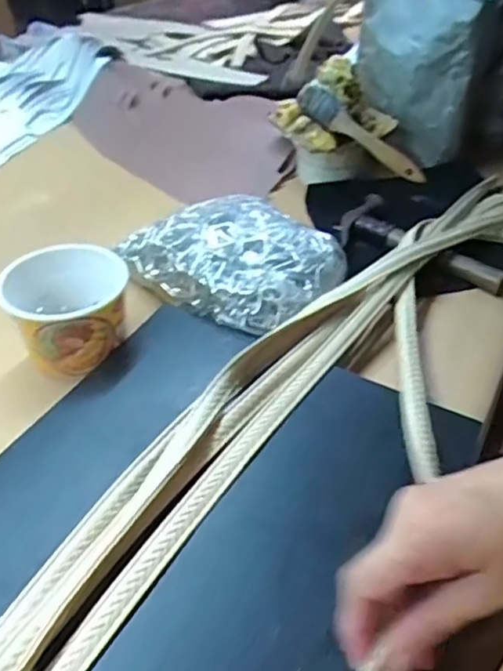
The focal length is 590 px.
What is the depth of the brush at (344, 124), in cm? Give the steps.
Edge pixels: (301, 89), (424, 181)
Real size parallel to the image plane ~ 17.9 cm
Size in the image = sqrt((424 - 301)**2 + (181 - 89)**2) = 154 px
Distance from the camera = focal length * real size / size in the image = 590 * 17.9 / 154 = 68.6 cm
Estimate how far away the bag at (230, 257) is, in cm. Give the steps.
Edge pixels: (115, 247), (346, 271)
Real size parallel to the image plane ~ 22.6 cm
Size in the image = sqrt((346 - 115)**2 + (271 - 247)**2) = 232 px
Distance from the camera = focal length * real size / size in the image = 590 * 22.6 / 232 = 57.5 cm
